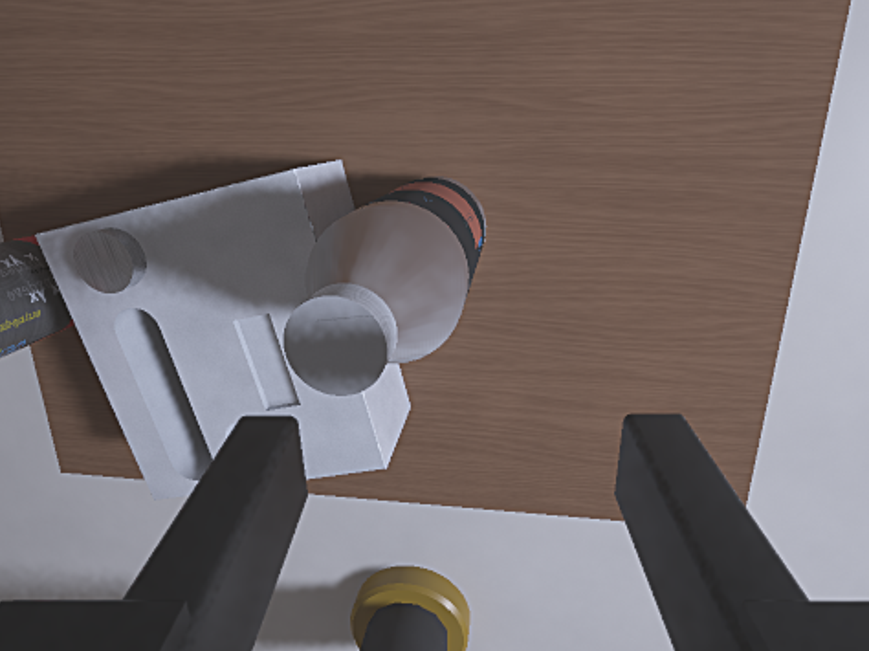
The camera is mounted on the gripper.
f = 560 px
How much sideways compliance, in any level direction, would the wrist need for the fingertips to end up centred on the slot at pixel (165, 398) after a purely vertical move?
20.1 centimetres.
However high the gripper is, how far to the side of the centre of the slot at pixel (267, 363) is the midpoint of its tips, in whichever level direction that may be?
13.4 centimetres.
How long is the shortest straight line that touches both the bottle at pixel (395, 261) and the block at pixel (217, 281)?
1.5 centimetres.
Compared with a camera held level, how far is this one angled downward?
68°.
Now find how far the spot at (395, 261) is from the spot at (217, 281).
14.6 centimetres.
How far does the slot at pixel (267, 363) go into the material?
0.4 centimetres.
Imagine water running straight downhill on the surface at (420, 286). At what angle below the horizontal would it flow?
66°.
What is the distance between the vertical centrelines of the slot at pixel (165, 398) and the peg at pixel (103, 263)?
8.1 centimetres.
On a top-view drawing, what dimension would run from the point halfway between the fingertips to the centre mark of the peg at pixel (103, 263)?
19.5 centimetres.
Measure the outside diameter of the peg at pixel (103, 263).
3.2 centimetres.
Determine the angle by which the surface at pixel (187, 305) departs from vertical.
90°.
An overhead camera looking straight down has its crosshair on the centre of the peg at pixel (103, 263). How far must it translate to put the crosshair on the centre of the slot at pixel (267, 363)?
9.3 centimetres.
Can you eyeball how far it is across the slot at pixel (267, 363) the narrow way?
2.1 centimetres.
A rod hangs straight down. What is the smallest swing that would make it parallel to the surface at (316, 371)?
90°.
